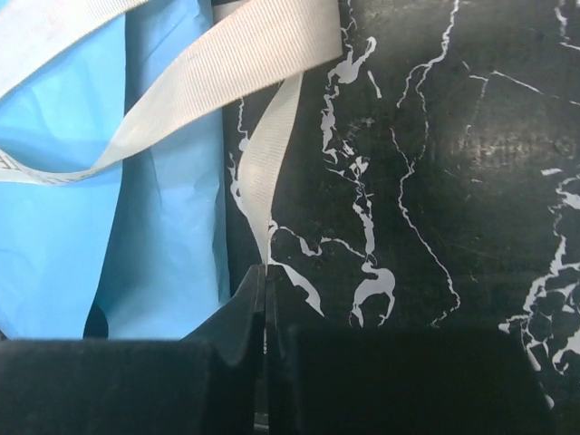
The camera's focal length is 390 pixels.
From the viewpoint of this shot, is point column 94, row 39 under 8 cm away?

No

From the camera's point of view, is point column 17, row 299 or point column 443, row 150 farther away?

point column 17, row 299

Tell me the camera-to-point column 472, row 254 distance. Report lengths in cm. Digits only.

17.3

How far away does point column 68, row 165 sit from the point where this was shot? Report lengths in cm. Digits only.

16.6

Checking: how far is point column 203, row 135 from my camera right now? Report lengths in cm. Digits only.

17.1

